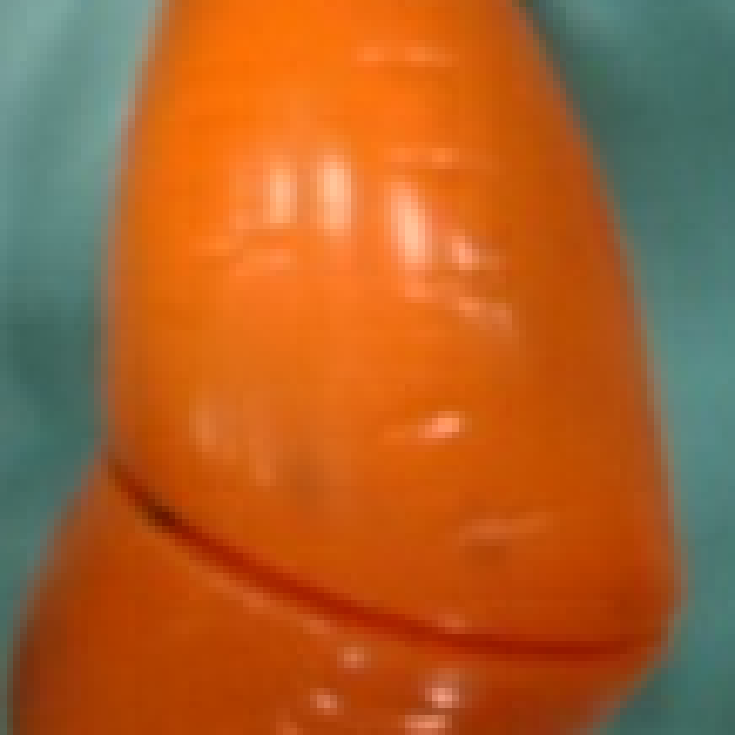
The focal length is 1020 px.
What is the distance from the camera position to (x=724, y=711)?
0.089 metres

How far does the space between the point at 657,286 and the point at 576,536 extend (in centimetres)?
3.7

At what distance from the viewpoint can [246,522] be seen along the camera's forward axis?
0.051m

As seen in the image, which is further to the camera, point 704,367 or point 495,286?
point 704,367

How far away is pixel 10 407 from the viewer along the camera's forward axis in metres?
0.084

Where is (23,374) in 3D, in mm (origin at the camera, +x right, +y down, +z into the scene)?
(-27, 1, 84)

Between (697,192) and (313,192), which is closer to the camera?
(313,192)

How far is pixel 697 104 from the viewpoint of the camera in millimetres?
79

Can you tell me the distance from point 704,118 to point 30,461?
0.060 metres

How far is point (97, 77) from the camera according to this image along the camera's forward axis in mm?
76

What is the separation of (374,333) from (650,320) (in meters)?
0.042

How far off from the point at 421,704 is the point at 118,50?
5.1cm

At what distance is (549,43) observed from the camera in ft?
0.258

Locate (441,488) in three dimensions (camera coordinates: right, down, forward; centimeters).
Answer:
(0.4, 0.6, 4.9)

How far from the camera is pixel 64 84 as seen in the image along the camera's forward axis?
0.251 ft

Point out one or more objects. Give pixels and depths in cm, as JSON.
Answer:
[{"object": "carrot", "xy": [380, 394], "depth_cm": 4.9}]

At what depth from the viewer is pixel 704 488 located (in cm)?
8.7
